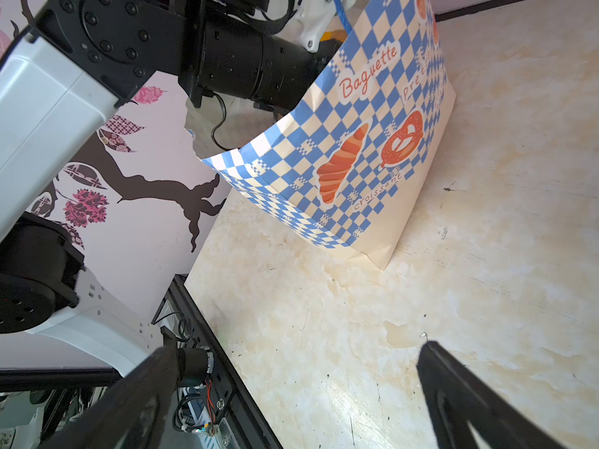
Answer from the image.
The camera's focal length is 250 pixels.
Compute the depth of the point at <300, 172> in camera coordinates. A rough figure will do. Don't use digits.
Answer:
twenty centimetres
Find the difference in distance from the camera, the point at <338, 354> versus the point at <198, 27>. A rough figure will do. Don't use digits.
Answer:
eighteen centimetres
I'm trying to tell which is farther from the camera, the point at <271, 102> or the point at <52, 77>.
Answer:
the point at <271, 102>
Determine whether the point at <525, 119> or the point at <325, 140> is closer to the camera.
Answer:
the point at <325, 140>
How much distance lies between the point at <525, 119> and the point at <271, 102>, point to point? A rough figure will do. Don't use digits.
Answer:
thirty-two centimetres
